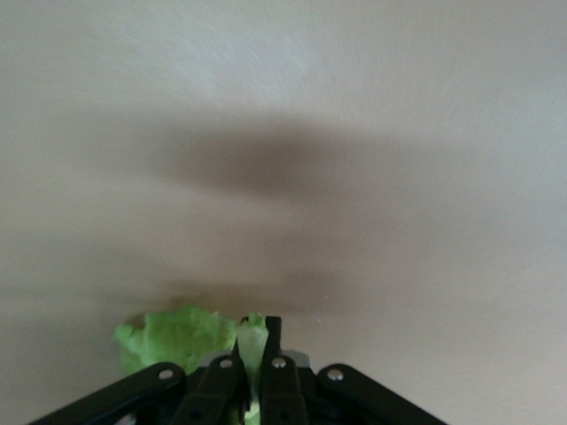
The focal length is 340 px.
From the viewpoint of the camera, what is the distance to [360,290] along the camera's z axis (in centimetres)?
20.9

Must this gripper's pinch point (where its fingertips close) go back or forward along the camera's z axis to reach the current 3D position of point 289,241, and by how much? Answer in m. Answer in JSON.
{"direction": "forward", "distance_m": 0.033}

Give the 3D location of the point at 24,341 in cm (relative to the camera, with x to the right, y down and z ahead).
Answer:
(-15.8, 7.7, 20.5)

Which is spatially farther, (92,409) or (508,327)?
(508,327)

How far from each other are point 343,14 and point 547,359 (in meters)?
0.260

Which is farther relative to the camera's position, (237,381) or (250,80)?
(250,80)

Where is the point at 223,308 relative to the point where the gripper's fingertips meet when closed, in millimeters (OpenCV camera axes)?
(-27, -3, 43)

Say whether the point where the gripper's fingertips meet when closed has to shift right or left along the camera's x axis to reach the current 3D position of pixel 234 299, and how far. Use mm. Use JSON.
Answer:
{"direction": "left", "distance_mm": 20}

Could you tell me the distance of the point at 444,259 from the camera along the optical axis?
0.678ft

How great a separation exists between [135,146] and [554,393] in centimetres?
32.4

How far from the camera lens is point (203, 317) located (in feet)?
0.669

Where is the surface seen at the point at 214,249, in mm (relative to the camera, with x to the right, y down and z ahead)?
(-40, 20, 195)

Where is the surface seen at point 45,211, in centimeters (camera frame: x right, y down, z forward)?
(-12.9, -0.2, 18.3)

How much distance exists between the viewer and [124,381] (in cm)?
10.7

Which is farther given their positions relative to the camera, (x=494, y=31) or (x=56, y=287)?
(x=56, y=287)

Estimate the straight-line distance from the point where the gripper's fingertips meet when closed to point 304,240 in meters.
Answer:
0.060

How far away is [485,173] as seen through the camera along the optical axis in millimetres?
192

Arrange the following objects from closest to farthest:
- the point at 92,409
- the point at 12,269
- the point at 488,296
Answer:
the point at 92,409 → the point at 12,269 → the point at 488,296

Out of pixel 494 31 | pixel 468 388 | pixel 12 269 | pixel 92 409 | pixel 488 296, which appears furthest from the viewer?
pixel 468 388

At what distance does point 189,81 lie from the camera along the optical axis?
0.550ft

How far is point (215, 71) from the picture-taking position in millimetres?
167

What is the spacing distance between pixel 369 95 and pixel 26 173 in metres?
0.182

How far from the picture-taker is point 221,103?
0.172m

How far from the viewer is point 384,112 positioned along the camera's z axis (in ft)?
0.584

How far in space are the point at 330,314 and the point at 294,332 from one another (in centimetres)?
2.5

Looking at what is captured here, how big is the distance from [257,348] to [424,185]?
127 mm

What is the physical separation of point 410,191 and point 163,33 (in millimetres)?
151
